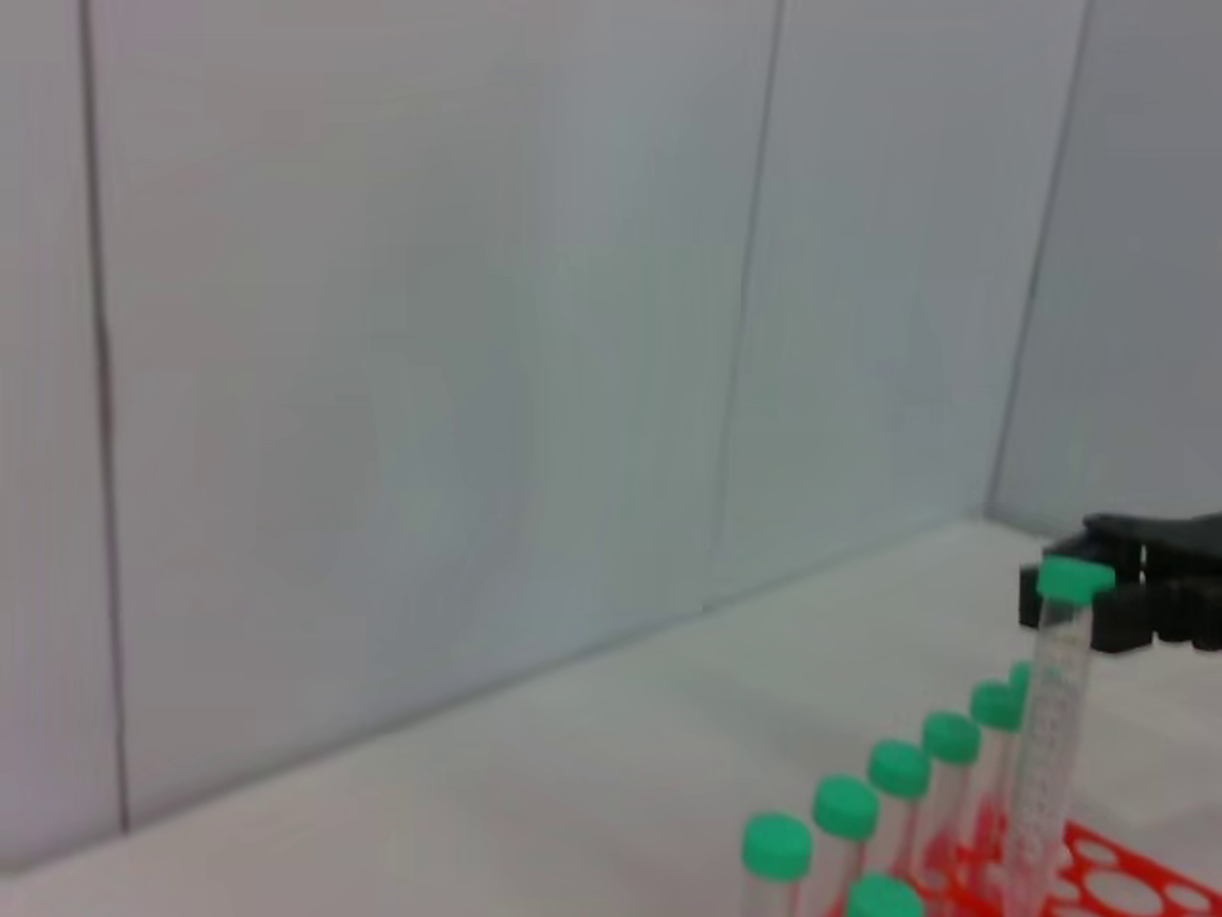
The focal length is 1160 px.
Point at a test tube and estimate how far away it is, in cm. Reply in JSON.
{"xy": [778, 845], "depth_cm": 35.0}
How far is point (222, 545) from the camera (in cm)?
51.9
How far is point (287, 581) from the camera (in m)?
0.55
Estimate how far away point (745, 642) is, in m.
0.75
